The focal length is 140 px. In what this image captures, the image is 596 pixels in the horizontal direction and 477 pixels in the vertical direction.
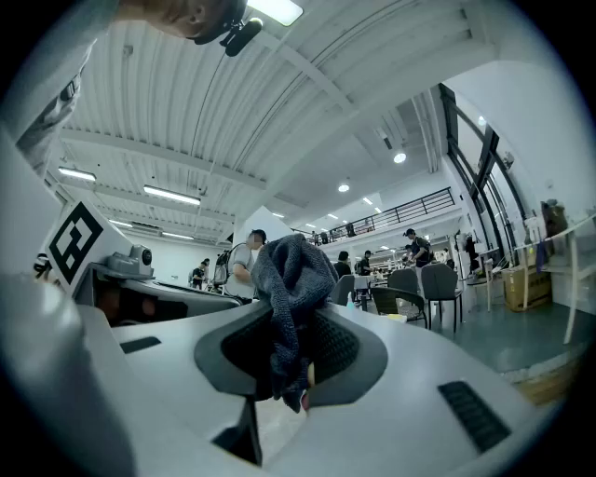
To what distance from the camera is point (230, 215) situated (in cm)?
398.1

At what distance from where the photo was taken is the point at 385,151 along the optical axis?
4.181m

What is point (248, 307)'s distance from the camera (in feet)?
0.272

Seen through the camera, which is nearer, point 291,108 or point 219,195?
point 291,108

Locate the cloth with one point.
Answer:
(291, 279)

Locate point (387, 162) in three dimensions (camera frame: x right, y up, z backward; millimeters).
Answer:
(3620, 2874, -4676)

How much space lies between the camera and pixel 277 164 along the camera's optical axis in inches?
87.92

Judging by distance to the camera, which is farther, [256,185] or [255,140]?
[256,185]

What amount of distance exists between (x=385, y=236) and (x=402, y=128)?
4.392 m

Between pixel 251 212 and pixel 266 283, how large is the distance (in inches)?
140.64

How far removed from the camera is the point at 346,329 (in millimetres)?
62

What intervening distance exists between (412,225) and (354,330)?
698.2 cm

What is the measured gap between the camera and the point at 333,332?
0.230ft

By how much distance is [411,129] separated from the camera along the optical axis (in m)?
3.281

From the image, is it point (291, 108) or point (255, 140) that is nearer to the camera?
point (291, 108)

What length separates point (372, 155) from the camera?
14.378ft

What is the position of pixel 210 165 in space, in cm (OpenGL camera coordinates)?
(-140.1, 112.6, -194.1)

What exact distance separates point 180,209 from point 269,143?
2.922 meters
